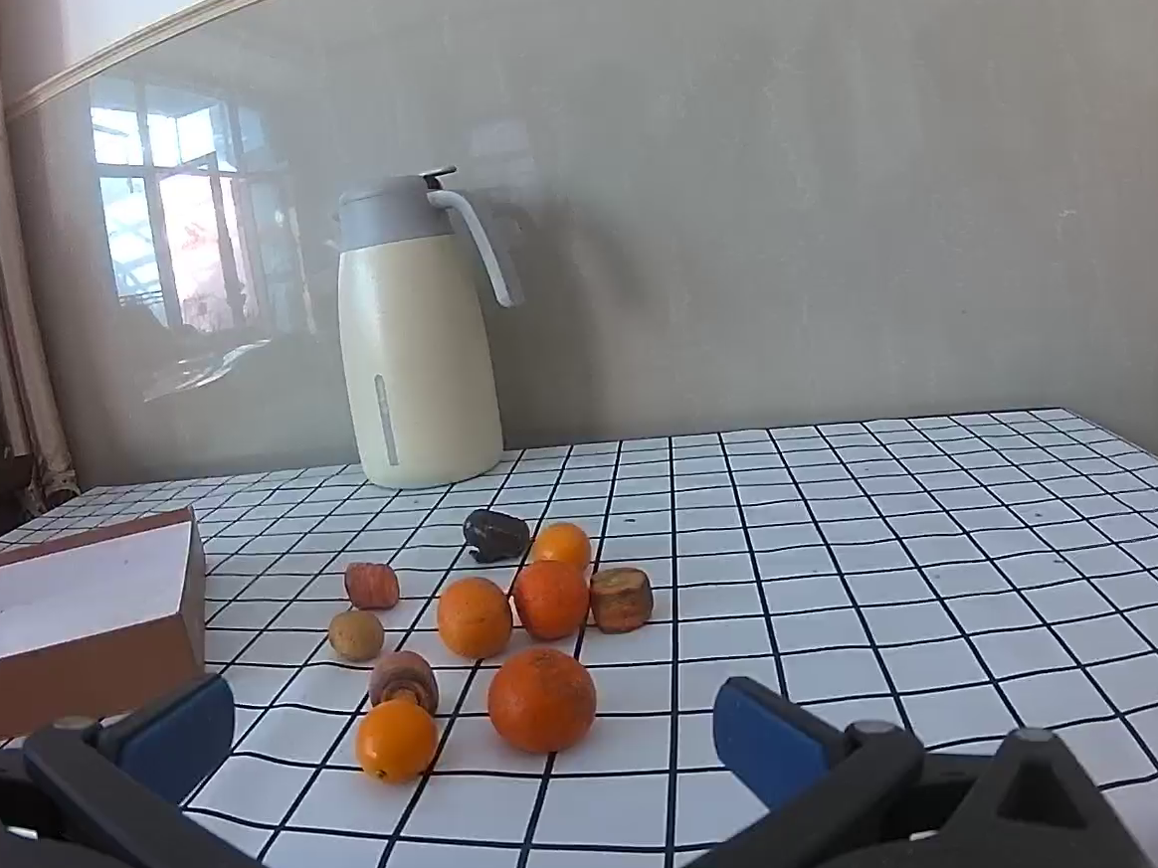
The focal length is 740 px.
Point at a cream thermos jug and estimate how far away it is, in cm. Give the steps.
Pixel: (414, 344)
Endpoints: (412, 176), (450, 481)
Size in the image = √((450 - 412)² + (481 - 176)²) = 307 px
Real size ≈ 27.0 cm
Distance = focal length × real size / size in the image = 740 × 27.0 / 307 = 65.1 cm
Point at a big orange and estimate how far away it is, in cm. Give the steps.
Pixel: (541, 694)
Endpoints: (487, 700), (595, 700)
Size in the image = 595 - 487 = 108 px
Real size ≈ 4.2 cm
Distance = focal length × real size / size in the image = 740 × 4.2 / 108 = 28.8 cm
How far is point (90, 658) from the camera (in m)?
0.34
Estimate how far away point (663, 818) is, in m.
0.23
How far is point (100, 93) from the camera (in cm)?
75.0
